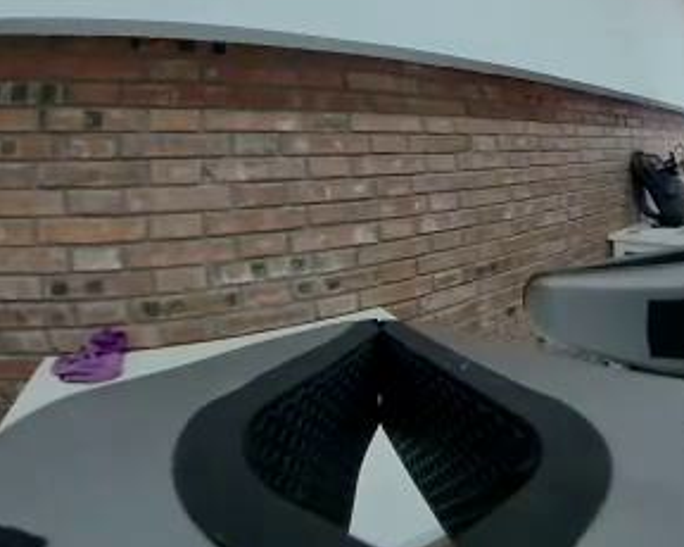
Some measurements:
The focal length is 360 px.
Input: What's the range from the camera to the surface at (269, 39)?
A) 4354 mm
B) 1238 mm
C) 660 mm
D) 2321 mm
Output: C
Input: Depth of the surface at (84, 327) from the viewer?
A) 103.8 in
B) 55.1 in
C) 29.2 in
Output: C
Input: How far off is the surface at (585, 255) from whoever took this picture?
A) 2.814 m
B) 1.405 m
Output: B
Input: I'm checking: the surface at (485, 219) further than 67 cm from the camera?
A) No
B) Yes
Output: B
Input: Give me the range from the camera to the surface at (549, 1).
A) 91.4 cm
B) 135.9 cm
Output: A
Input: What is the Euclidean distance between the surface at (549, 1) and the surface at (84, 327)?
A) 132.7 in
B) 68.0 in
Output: B
